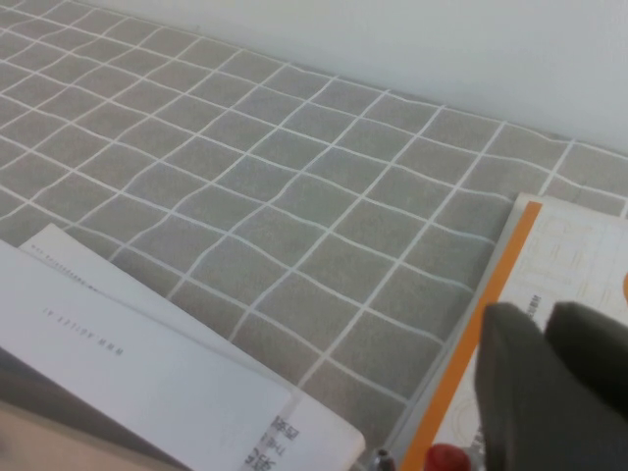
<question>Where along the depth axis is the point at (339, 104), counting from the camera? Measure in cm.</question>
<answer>about 47.1 centimetres</answer>
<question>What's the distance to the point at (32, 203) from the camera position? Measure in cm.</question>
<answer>about 40.4 centimetres</answer>
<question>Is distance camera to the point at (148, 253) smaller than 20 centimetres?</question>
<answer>no</answer>
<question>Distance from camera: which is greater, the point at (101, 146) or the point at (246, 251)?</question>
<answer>the point at (101, 146)</answer>
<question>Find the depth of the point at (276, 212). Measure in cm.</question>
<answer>about 38.2 centimetres</answer>
